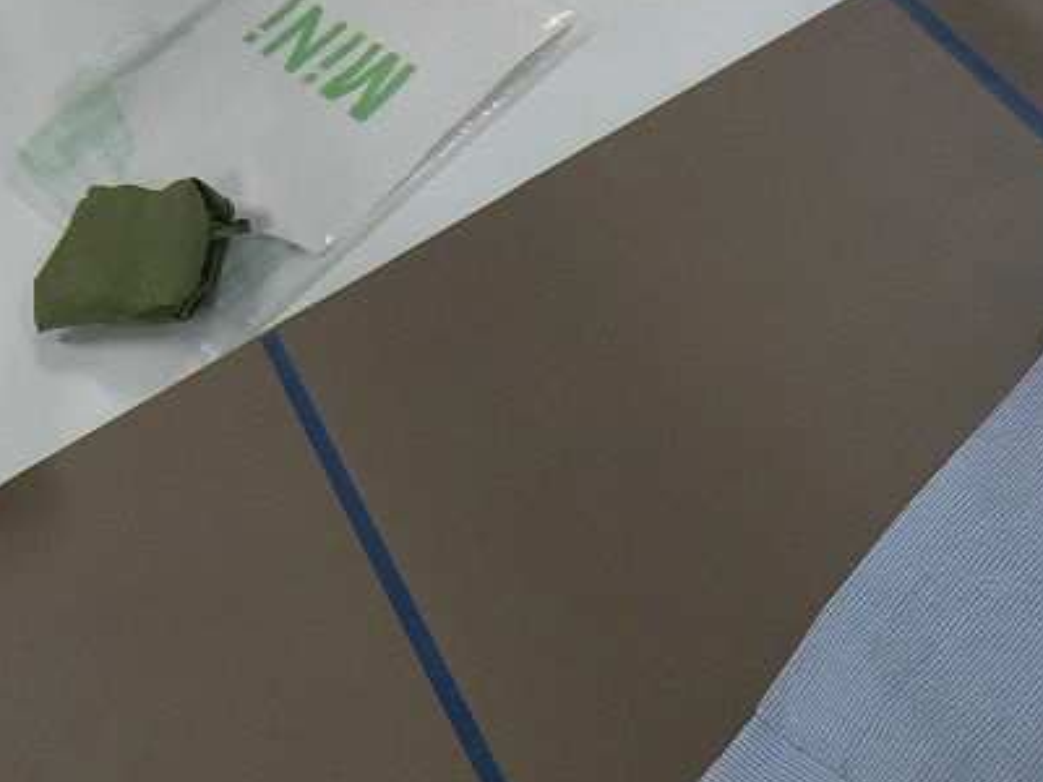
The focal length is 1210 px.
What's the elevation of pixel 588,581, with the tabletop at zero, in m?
0.000m
